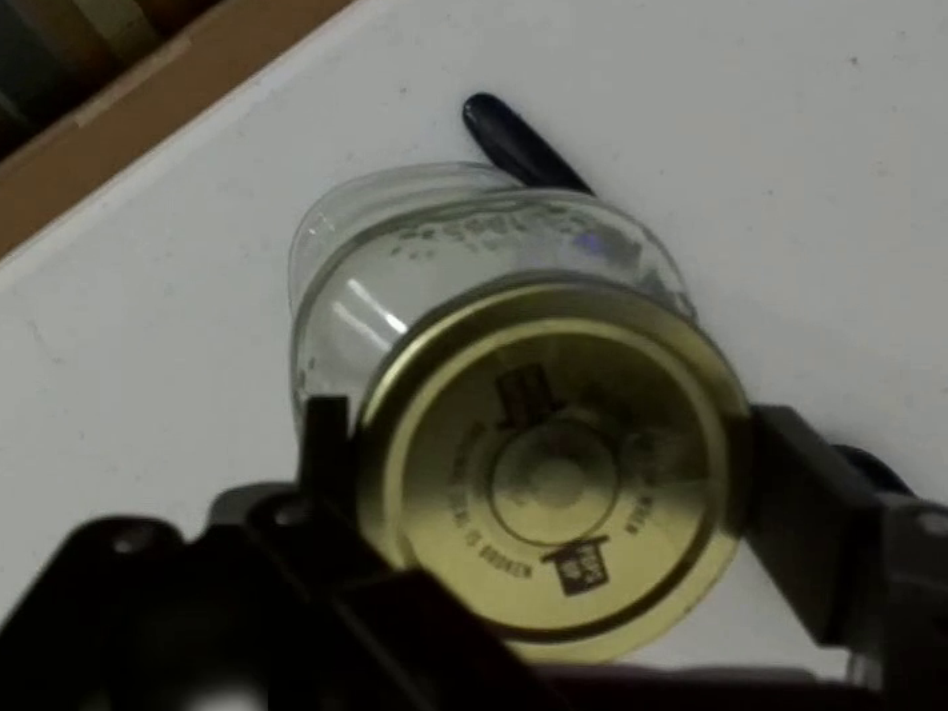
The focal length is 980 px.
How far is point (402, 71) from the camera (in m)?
0.312
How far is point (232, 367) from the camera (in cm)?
32.7
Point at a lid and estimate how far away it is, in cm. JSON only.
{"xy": [552, 415], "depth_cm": 15.1}
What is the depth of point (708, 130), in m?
0.323
